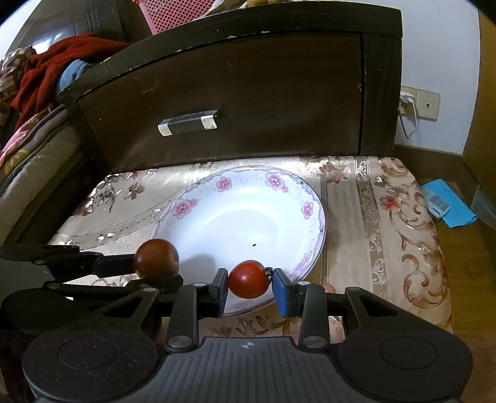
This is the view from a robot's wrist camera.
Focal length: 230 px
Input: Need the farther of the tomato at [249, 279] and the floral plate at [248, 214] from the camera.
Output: The floral plate.
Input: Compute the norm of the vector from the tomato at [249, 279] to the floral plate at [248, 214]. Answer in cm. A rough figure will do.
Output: 13 centimeters.
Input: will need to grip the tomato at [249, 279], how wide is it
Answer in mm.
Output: 24 millimeters.
